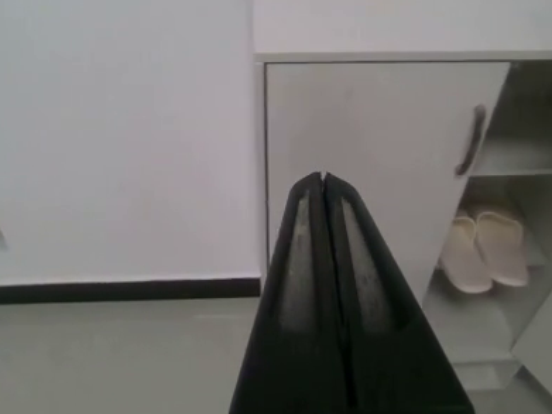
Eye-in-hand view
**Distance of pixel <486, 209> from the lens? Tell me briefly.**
The z-distance from the camera to pixel <486, 209> is 82.6 centimetres.

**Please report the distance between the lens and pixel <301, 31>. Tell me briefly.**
From where the picture was taken, pixel <301, 31> is about 45.6 centimetres away.

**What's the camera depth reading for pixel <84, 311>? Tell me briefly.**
The estimated depth of pixel <84, 311> from the camera is 110.7 centimetres.

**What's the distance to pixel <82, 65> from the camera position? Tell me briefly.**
The distance between the lens and pixel <82, 65> is 72.4 centimetres.

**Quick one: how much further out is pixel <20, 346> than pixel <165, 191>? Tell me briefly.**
Relative to the camera, pixel <20, 346> is deeper than pixel <165, 191> by 14.6 centimetres.

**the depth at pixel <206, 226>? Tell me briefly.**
Pixel <206, 226> has a depth from the camera of 98.0 centimetres.

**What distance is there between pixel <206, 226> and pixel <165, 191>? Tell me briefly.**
The estimated distance from pixel <165, 191> to pixel <206, 226> is 12.4 centimetres.

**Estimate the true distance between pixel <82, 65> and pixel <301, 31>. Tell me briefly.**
Taking depth into account, pixel <82, 65> and pixel <301, 31> are 42.3 centimetres apart.

